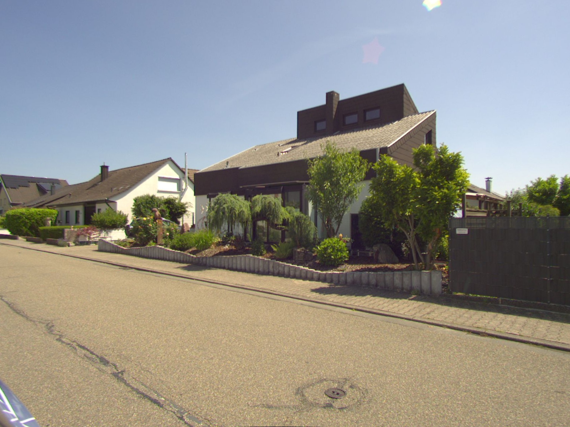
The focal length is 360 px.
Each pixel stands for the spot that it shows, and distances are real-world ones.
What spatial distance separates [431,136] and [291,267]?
10.9 metres

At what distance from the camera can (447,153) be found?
7.67 meters

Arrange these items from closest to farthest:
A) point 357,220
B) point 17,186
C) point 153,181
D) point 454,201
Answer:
point 454,201 → point 357,220 → point 153,181 → point 17,186

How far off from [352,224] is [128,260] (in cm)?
893

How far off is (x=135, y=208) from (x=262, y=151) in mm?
11688

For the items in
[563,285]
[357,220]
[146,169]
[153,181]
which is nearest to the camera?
[563,285]

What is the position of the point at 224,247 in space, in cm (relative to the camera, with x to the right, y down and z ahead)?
(-227, 126, 1333)

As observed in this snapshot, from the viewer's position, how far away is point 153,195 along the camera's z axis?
98.7 ft

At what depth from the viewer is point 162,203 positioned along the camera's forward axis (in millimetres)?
25835

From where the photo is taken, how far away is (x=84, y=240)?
22144 mm

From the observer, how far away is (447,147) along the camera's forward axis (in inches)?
301

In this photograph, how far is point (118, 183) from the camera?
1282 inches

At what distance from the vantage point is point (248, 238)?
14947mm

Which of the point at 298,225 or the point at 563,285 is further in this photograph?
the point at 298,225

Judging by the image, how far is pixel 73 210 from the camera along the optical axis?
112 feet

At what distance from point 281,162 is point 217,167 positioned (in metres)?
6.98

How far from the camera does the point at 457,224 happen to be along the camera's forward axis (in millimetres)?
7745

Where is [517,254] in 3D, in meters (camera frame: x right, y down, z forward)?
(3.98, 0.69, 6.13)

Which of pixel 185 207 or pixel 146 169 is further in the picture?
pixel 146 169

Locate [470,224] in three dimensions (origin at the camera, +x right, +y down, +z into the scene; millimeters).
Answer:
(3461, 195, 6687)

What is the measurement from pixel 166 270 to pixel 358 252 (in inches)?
252

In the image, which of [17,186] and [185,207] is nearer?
[185,207]

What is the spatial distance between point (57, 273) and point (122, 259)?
3.75 metres
